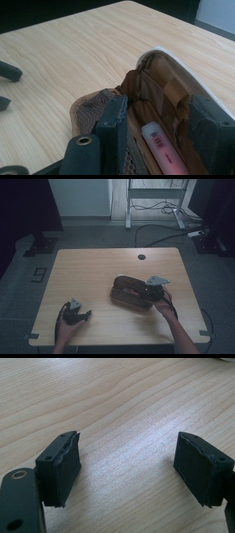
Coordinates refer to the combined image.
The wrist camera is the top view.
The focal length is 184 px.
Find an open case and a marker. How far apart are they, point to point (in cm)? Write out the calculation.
Open case: at (163, 84), depth ~ 19.4 cm
Marker: at (172, 160), depth ~ 19.8 cm
Gap in the image plane ~ 8.2 cm
Depth gap = 19.8 - 19.4 = 0.4 cm
Straight-line distance = sqrt(gap in the image plane**2 + depth gap**2) = sqrt(8.2**2 + 0.4**2) = 8.2 cm
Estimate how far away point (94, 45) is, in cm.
40.2
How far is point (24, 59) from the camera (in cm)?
36.1
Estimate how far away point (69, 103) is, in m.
0.280
